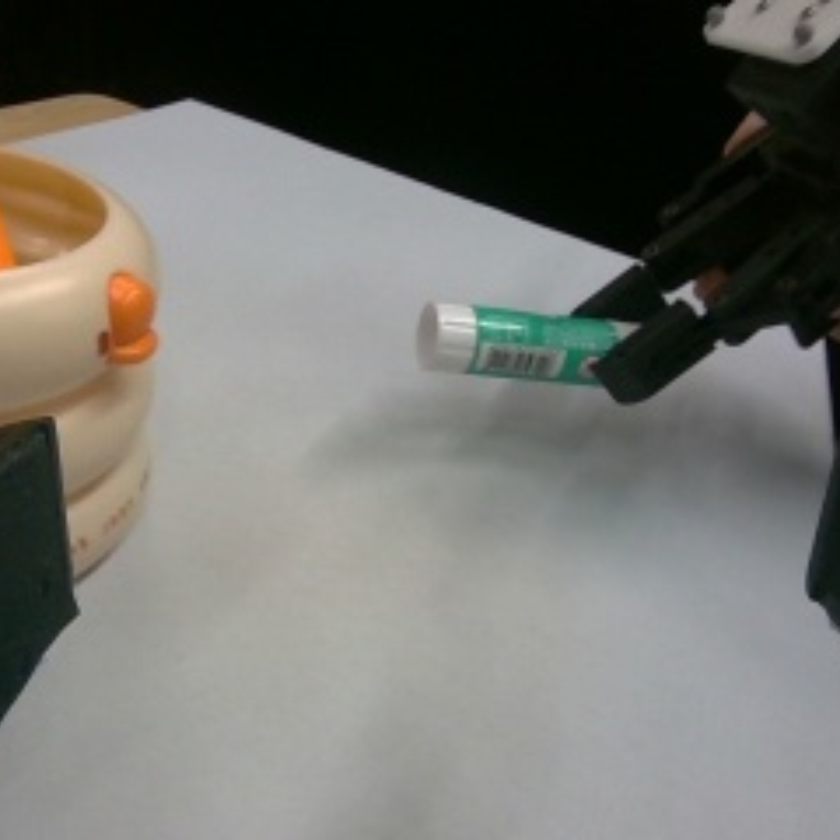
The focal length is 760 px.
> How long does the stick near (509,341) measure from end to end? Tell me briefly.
About 6.9 cm, I think.
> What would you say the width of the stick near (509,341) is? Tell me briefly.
Looks like 2.4 cm.
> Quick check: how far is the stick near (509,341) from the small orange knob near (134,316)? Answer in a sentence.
My estimate is 13.6 cm.
